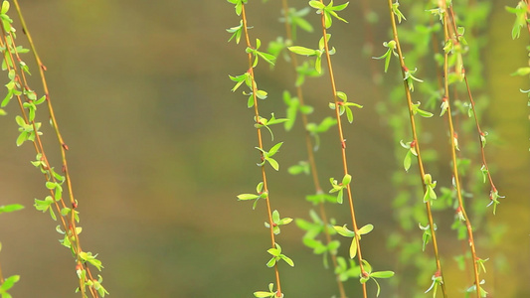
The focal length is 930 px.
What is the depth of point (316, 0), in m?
0.540
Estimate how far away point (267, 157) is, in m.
0.538
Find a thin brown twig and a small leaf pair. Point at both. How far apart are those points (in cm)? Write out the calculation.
Thin brown twig: pixel (473, 106), depth ~ 54.2 cm
Small leaf pair: pixel (314, 52), depth ~ 52.9 cm
Difference in the image plane ~ 9.8 cm
Depth difference = 54.2 - 52.9 = 1.3 cm
Distance = sqrt(difference in the image plane**2 + depth difference**2) = sqrt(9.8**2 + 1.3**2) = 9.9 cm
